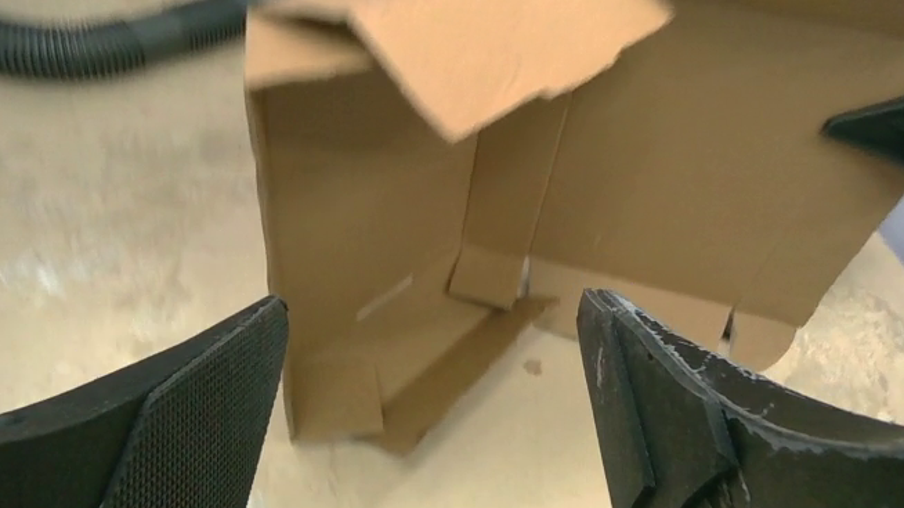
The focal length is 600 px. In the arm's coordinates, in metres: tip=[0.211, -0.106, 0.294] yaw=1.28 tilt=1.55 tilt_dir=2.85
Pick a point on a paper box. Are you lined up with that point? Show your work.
Paper box: pixel (570, 155)
Going straight down, the gripper lands: below the image
Error right in the image ≈ 0.135 m
Error up in the image ≈ 0.240 m
Image right, in the arm's axes = (cos(yaw), sin(yaw)) = (cos(1.28), sin(1.28)) = (0.287, 0.958)
Image up, in the arm's axes = (-sin(yaw), cos(yaw)) = (-0.958, 0.287)
Move = error right × image right + error up × image up = 0.135 × (0.287, 0.958) + 0.240 × (-0.958, 0.287) = (-0.191, 0.198) m
Goal = tip + move = (0.211, -0.106) + (-0.191, 0.198) = (0.020, 0.092) m
Length of the move = √((-0.191)² + 0.198²) = 0.275 m
Lined up (within 0.02 m)? 0.275 ≥ 0.02, so no
